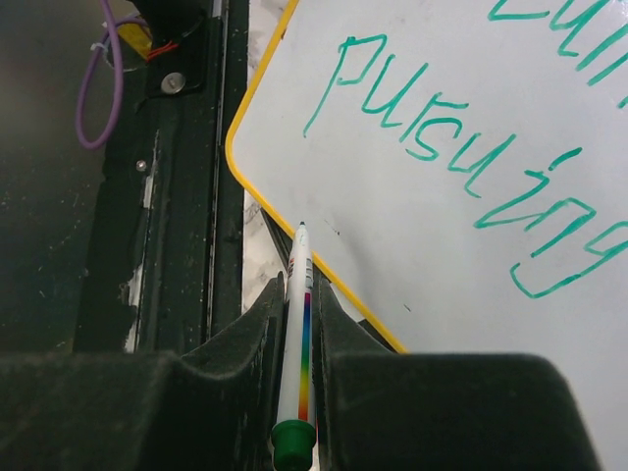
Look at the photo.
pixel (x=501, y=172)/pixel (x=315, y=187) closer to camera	Pixel (x=501, y=172).
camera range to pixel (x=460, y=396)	35 millimetres.
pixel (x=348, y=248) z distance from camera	265 millimetres.
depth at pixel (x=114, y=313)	346 millimetres.
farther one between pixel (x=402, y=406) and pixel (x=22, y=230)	Pixel (x=22, y=230).
